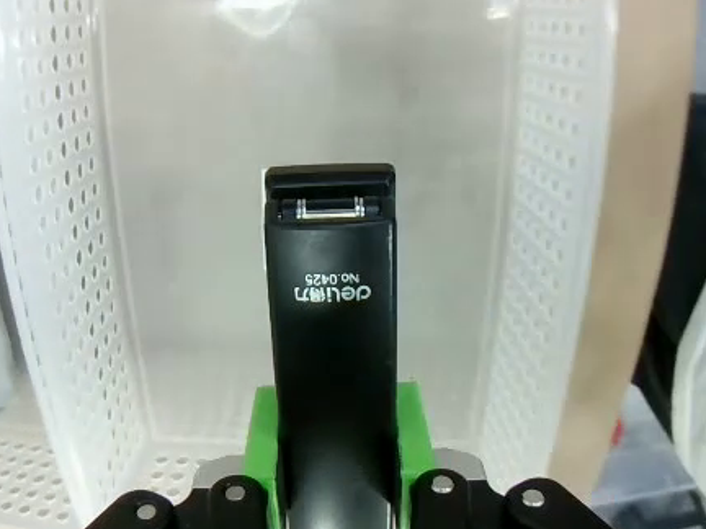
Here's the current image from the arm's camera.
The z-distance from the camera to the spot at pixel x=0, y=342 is 0.274 m.
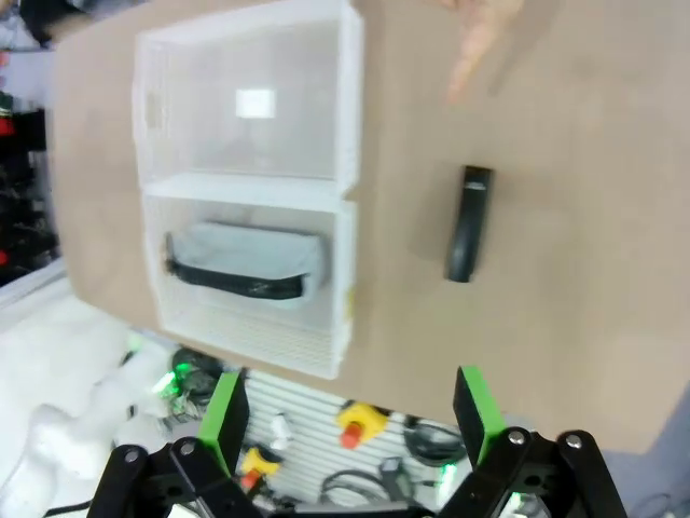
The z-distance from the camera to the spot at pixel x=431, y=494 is 0.725 m.
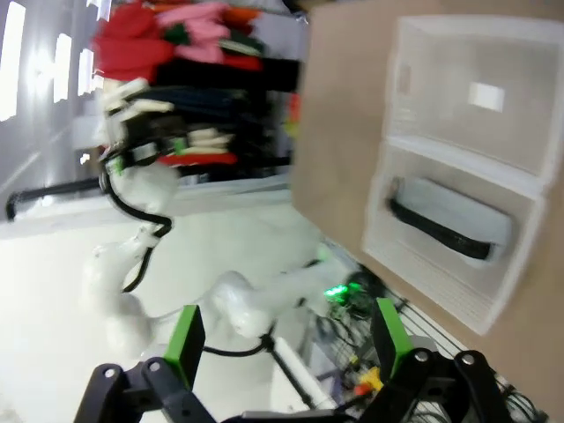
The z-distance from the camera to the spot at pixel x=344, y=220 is 0.766 m.
